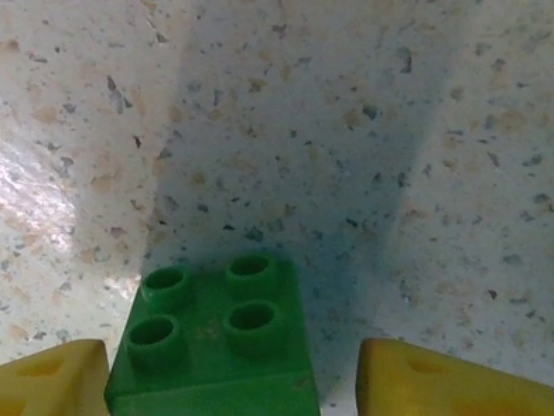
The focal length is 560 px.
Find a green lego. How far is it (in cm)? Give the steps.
Position in the image: (215, 384)
Edge pixels: (107, 404), (312, 370)
Size in the image = sqrt((312 - 107)^2 + (404 - 370)^2) = 208 px
Actual size: about 3.1 cm
Depth = focal length * actual size / size in the image = 560 * 3.1 / 208 = 8.3 cm
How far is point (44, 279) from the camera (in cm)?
11.2
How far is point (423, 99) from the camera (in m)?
0.098
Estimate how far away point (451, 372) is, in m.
0.076
